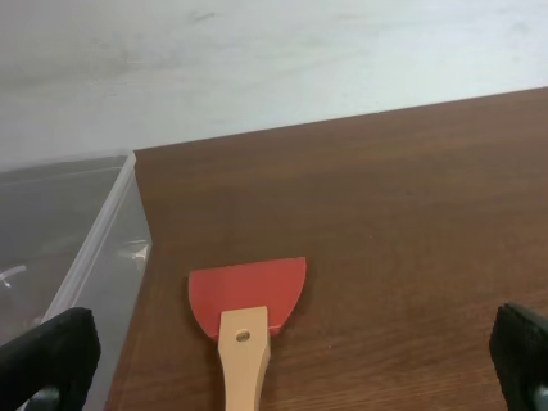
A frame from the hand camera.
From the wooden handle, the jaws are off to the right as seen in the photo.
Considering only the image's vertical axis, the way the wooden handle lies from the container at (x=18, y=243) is down.
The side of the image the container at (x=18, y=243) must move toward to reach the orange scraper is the right.
